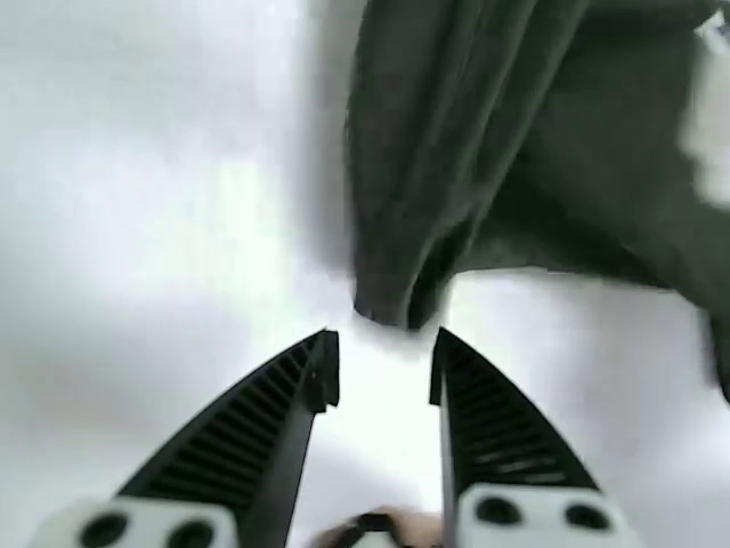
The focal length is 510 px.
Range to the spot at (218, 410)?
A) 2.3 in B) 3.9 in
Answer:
B) 3.9 in
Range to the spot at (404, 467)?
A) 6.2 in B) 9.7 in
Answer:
B) 9.7 in
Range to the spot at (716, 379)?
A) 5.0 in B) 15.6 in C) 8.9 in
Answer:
C) 8.9 in
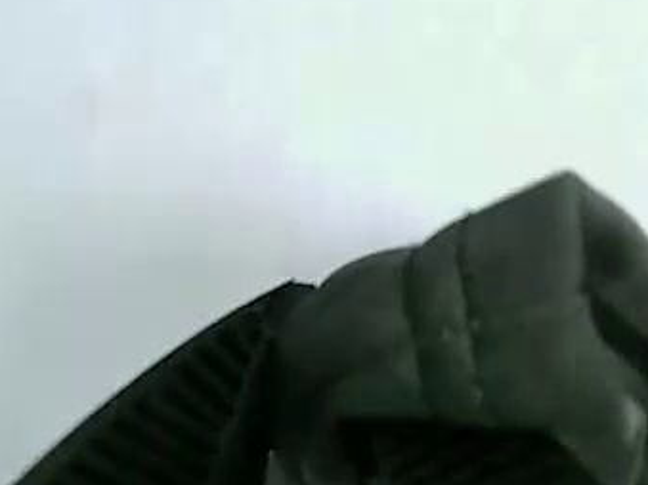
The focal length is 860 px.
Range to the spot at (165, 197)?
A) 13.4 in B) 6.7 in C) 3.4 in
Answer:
A) 13.4 in
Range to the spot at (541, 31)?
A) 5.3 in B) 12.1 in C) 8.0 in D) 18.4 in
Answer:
B) 12.1 in
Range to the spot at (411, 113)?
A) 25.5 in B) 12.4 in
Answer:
B) 12.4 in
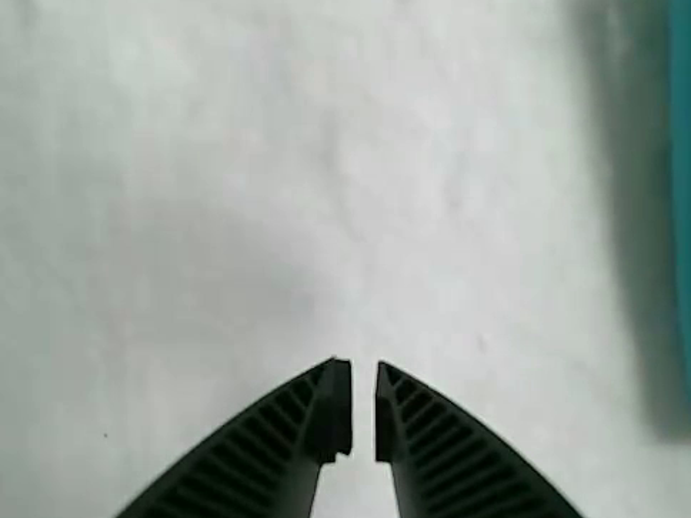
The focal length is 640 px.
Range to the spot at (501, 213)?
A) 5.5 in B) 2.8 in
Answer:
A) 5.5 in
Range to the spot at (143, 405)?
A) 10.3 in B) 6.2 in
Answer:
B) 6.2 in
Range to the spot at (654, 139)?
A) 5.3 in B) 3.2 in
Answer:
A) 5.3 in
